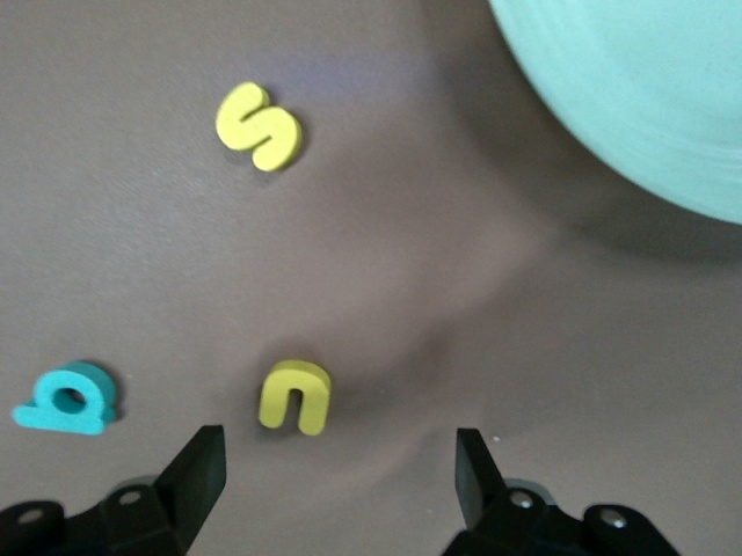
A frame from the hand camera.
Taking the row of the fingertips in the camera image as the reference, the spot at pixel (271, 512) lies below it.
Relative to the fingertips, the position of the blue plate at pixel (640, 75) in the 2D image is higher.
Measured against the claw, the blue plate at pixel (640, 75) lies right.
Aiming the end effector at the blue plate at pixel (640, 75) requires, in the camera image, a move up.
